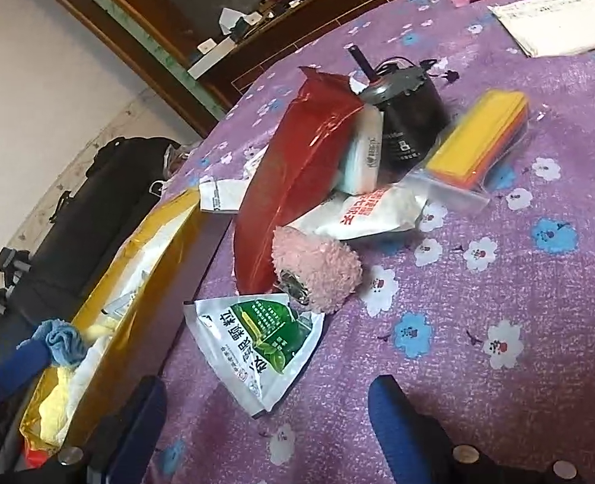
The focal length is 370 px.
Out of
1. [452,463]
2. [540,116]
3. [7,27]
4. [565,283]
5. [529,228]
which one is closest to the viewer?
[452,463]

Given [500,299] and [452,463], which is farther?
[500,299]

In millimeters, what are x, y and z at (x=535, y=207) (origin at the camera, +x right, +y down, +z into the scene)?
(122, -21, 157)

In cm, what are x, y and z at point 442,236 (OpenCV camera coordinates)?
(7.9, -0.5, 18.8)

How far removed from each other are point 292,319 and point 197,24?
172.3cm

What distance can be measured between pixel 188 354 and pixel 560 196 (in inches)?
10.40

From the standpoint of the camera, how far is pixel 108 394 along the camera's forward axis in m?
0.212

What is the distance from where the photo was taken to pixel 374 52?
47.2 cm

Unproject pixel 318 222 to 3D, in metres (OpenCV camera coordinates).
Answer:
(0.012, -0.011, 0.206)

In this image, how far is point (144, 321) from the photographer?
25.5 cm

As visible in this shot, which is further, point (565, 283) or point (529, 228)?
point (529, 228)

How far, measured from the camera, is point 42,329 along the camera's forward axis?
0.875ft

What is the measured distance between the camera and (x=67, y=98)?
146.6cm

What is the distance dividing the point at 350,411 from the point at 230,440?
7.1 cm

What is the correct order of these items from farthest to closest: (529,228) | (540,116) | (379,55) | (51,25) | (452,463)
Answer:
(51,25)
(379,55)
(540,116)
(529,228)
(452,463)

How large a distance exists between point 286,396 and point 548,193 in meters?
0.175

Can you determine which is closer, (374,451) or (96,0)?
(374,451)

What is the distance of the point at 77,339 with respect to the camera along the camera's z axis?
26.0cm

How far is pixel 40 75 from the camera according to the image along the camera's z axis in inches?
52.91

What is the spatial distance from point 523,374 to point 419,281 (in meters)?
0.075

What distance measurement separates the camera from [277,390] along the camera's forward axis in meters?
0.178

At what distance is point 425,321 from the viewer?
0.159 m

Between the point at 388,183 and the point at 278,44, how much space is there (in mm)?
1286
